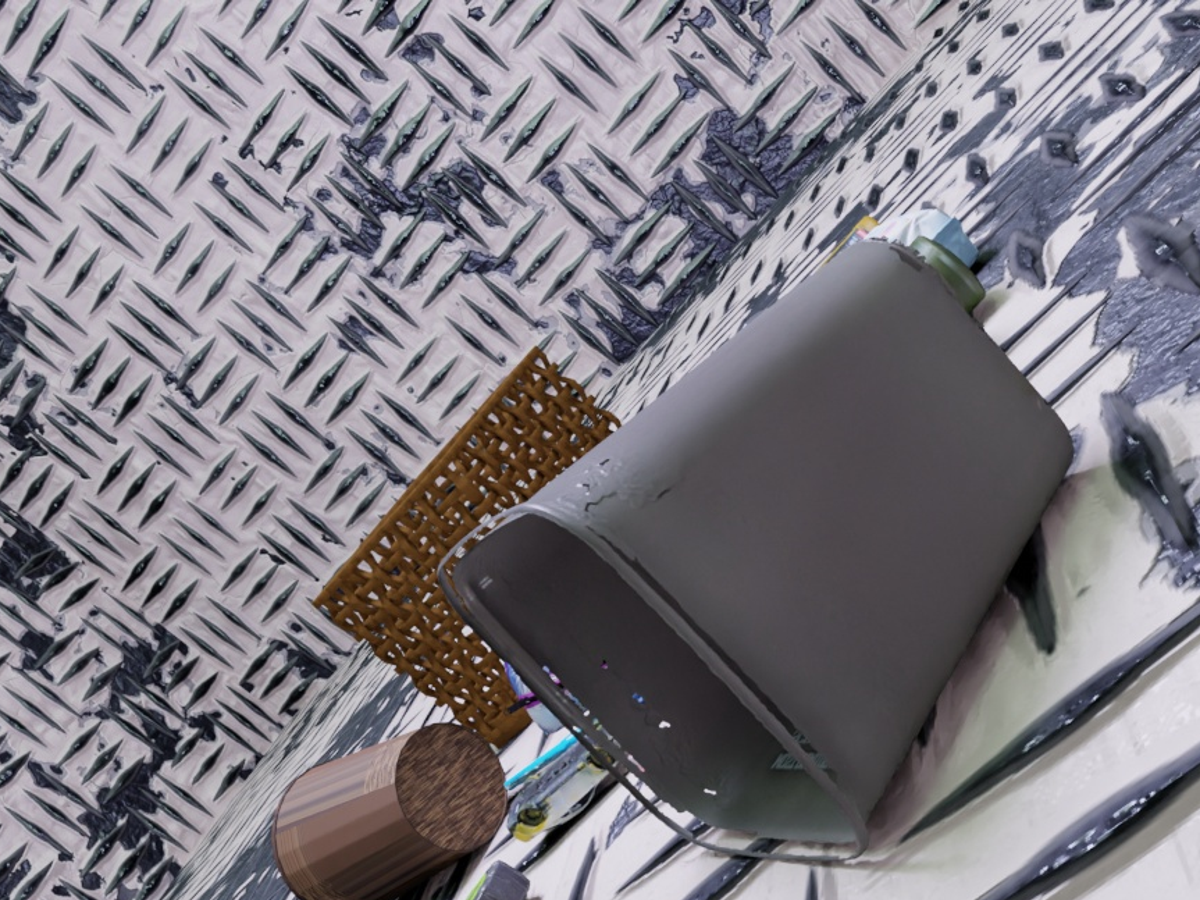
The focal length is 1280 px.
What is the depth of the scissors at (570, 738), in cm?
89.0
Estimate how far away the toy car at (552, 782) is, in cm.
84.5
